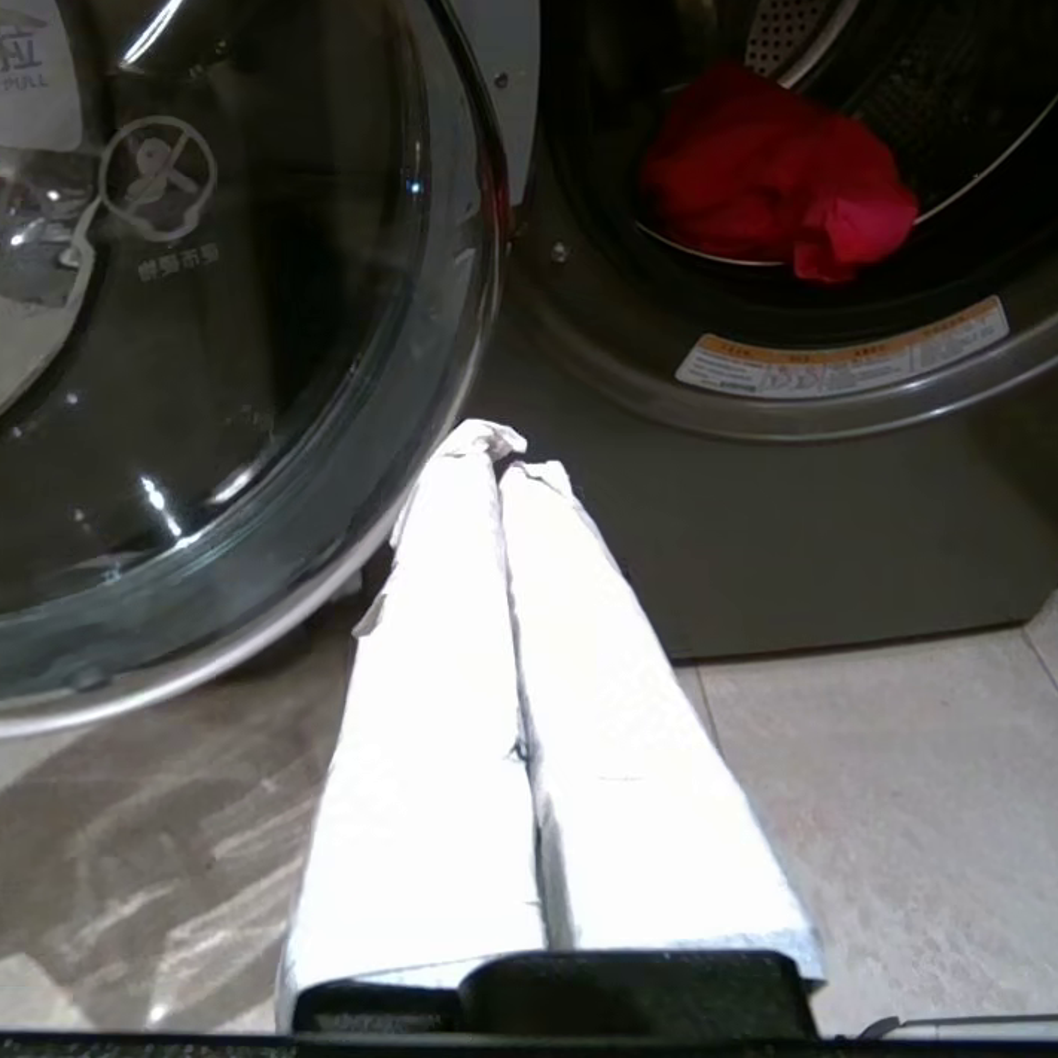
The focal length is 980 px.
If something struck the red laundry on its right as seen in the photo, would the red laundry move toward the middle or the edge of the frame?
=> The middle.
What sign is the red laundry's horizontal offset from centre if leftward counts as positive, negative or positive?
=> Negative.
